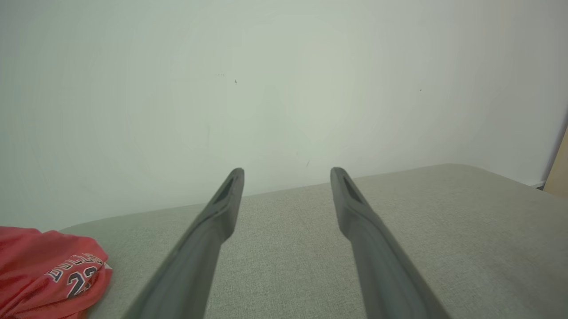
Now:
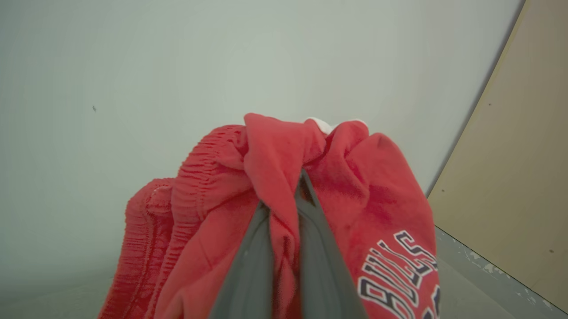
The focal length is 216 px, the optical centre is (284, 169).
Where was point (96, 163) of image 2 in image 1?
[237, 116]
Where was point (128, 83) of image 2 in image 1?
[253, 58]
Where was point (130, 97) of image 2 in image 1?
[255, 67]
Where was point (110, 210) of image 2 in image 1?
[245, 151]
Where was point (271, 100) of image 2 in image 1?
[352, 55]
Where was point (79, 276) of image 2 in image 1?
hidden
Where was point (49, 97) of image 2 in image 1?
[213, 73]
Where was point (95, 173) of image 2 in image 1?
[237, 123]
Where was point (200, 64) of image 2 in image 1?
[296, 36]
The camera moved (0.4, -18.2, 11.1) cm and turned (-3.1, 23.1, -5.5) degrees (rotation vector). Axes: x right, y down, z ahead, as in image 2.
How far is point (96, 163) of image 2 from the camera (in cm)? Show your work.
Same point in image 1: (237, 116)
Lens distortion: too large to triangulate
Depth ≈ 36.0 cm
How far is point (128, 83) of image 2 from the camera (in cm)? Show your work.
Same point in image 1: (253, 58)
Lens distortion: small
Without the rotation = (253, 58) rotated by (3.1, -23.1, 5.5) degrees = (165, 17)
Disparity in y = 17 - 83 = -66 px
Pixels from centre = 17 - 169 = -152 px
Depth = (focal length · move down - pixels from centre · move ahead) / disparity = (216 · (-18.2) - (-152) · 11.1) / (-66) = (-3931.2 - (-1687.2)) / (-66) = -2244 / (-66) = 34.0 cm
